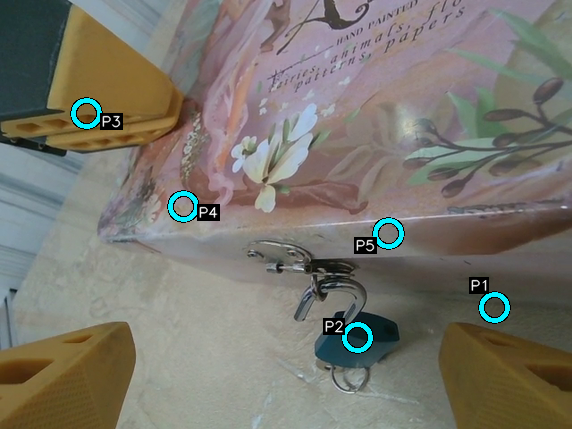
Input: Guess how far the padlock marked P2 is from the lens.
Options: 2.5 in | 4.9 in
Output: 4.9 in
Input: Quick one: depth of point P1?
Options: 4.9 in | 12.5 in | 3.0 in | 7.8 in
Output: 4.9 in
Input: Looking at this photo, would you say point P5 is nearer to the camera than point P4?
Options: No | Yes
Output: Yes
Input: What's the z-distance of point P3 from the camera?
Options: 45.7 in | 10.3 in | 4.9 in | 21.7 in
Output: 4.9 in
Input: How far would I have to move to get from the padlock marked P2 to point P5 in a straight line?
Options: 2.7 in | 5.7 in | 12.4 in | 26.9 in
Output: 2.7 in
